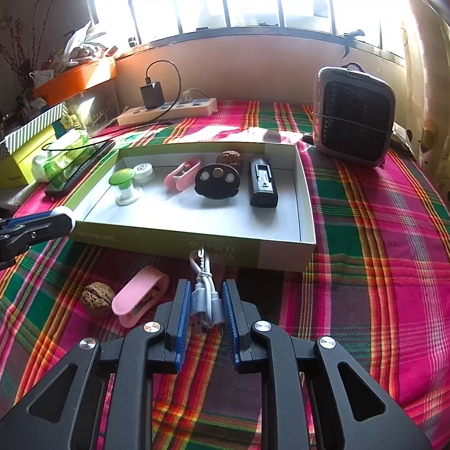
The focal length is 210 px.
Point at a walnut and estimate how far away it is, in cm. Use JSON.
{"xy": [231, 158], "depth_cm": 22.7}
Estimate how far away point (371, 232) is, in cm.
16.5
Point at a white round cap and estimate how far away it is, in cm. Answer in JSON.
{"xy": [143, 172], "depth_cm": 24.8}
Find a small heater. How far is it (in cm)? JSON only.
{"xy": [356, 116], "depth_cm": 18.7}
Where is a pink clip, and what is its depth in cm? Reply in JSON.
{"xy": [182, 174], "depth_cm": 24.1}
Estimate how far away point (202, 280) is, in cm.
12.0
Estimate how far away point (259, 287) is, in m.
0.153
